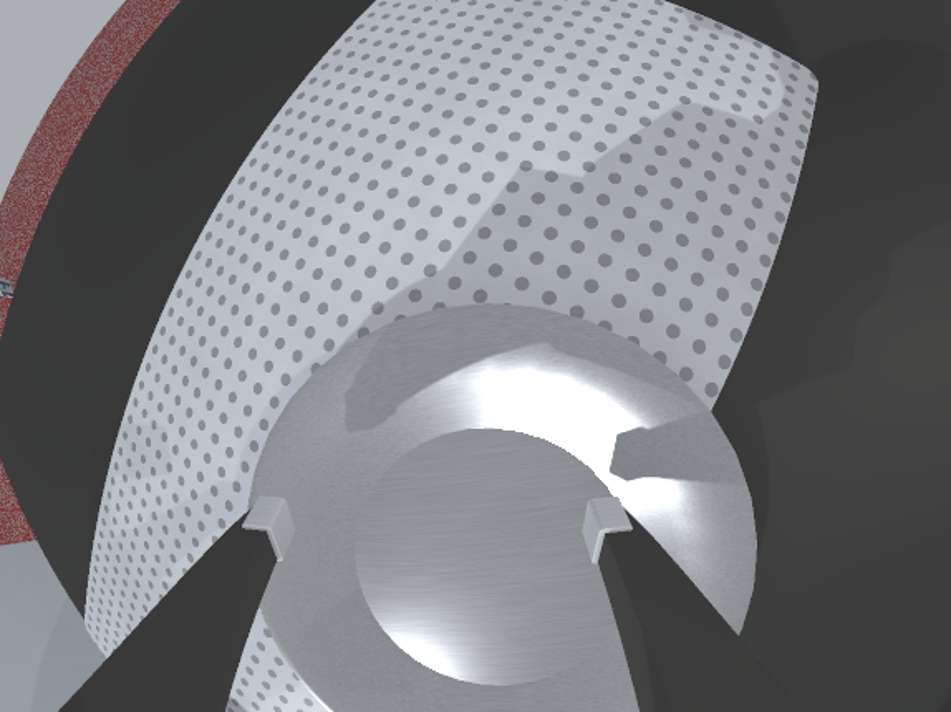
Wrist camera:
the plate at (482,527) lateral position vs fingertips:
16 mm right.
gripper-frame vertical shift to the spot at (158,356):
20 mm up.
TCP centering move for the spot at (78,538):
286 mm left and 109 mm down.
